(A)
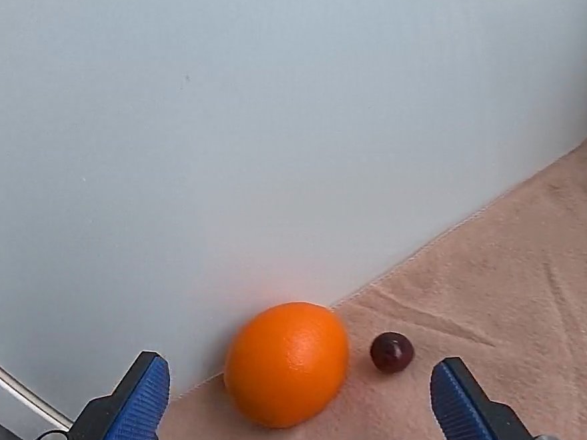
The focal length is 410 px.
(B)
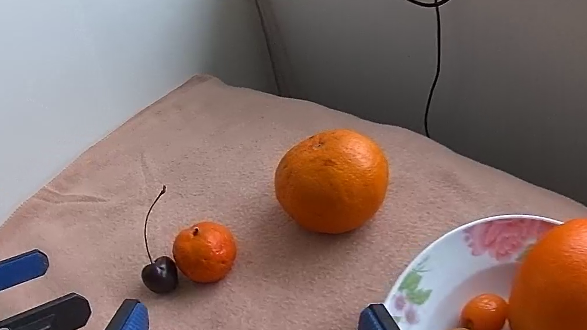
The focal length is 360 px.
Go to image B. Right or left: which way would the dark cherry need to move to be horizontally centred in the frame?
right

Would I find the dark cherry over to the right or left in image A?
right

